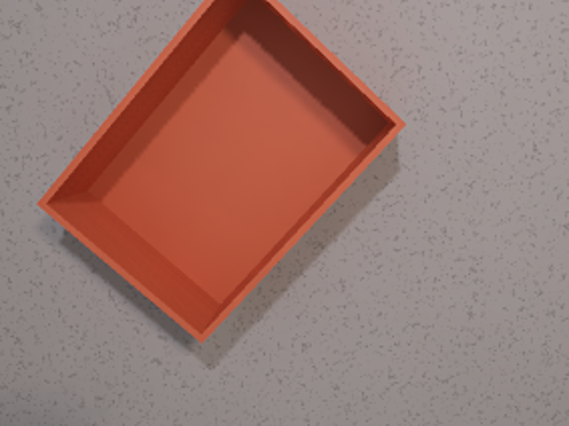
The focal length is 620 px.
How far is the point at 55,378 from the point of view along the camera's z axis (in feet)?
1.624

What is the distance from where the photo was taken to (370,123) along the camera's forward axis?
0.437 metres

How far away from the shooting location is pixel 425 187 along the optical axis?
0.443 meters

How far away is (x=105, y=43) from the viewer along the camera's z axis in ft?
1.472

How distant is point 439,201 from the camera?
44.4cm

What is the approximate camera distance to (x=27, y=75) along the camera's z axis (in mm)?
458

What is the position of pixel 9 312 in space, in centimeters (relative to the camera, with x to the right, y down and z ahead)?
(-21.0, 7.7, 48.9)

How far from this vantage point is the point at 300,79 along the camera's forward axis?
1.433ft

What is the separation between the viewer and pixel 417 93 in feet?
1.422

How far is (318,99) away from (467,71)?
0.346 ft

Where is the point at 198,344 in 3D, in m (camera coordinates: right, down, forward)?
(-0.066, 0.102, 0.480)

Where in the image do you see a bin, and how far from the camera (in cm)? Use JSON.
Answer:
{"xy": [220, 155], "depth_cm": 45.1}
